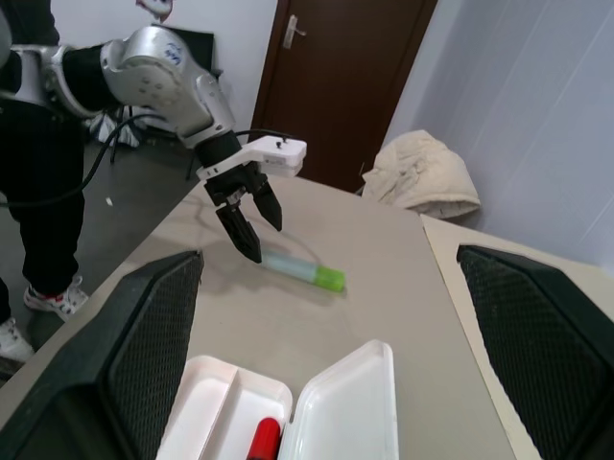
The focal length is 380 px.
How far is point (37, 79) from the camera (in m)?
0.35
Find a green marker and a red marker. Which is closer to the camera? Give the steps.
Green marker: pixel (329, 278), depth ≈ 43.8 cm
Red marker: pixel (265, 445), depth ≈ 24.2 cm
Compare the depths: 24.2 < 43.8
Closer to the camera: red marker
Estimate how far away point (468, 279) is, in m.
0.10
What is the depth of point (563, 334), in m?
0.06
